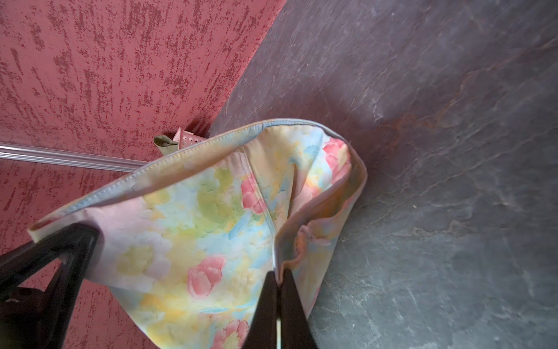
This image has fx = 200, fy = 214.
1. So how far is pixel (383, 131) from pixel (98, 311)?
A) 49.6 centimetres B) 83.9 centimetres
B)
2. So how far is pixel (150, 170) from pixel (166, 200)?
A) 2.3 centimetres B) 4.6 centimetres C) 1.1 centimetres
A)
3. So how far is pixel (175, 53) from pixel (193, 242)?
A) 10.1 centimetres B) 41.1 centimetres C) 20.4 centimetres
B)
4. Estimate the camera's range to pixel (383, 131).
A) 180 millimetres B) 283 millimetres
A)
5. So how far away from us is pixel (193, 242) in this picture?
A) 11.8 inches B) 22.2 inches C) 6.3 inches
C)
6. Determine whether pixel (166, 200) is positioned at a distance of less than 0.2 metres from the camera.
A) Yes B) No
A)
